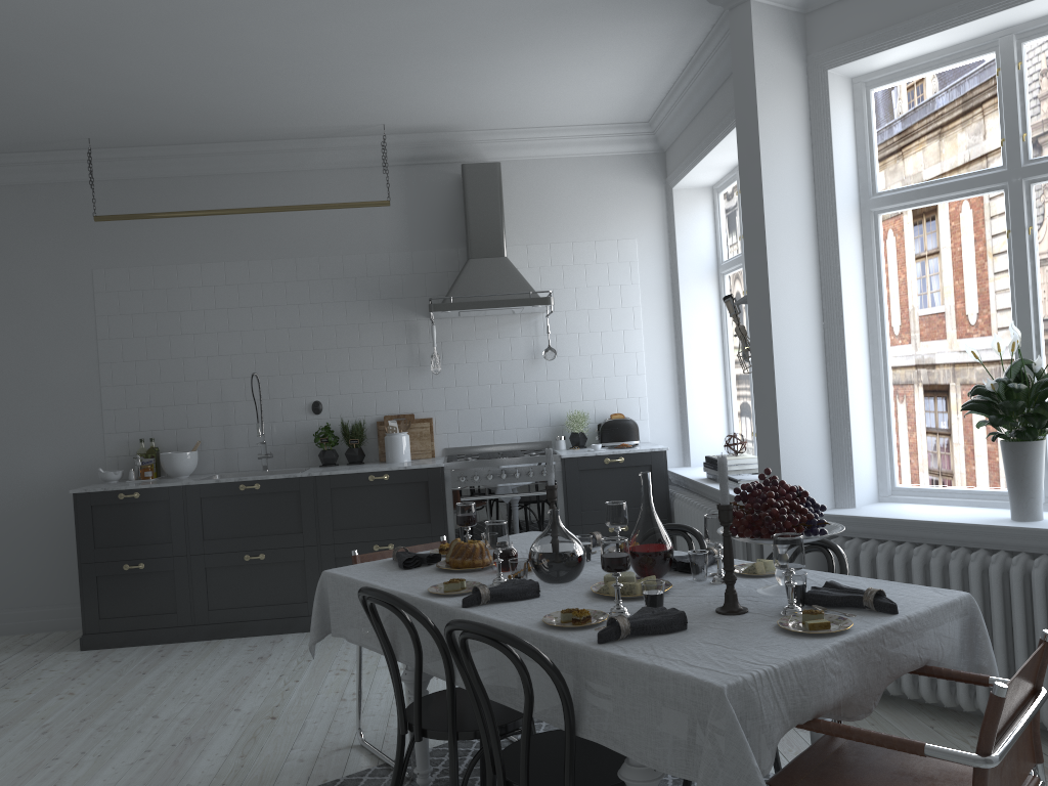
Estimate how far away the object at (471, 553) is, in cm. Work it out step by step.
Endpoints: (446, 559), (492, 560)
True span ≈ 17.3 cm
Span in the image = √((492 − 446)² + (560 − 559)²) = 46 px
Focal length ≈ 910 px
Depth = focal length × true span ÷ span in the image = 910 × 17.3 ÷ 46 = 342.2 cm
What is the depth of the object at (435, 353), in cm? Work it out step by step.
Endpoints: (435, 325), (435, 374)
True span ≈ 35.4 cm
Span in the image = 374 − 325 = 49 px
Depth = focal length × true span ÷ span in the image = 910 × 35.4 ÷ 49 = 657.4 cm
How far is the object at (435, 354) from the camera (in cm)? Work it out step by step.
Endpoints: (435, 325), (435, 373)
True span ≈ 35.0 cm
Span in the image = 373 − 325 = 48 px
Depth = focal length × true span ÷ span in the image = 910 × 35.0 ÷ 48 = 663.5 cm
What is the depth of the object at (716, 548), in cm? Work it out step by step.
Endpoints: (711, 511), (714, 583)
True span ≈ 22.8 cm
Span in the image = √((714 − 711)² + (583 − 511)²) = 72 px
Depth = focal length × true span ÷ span in the image = 910 × 22.8 ÷ 72 = 288.2 cm
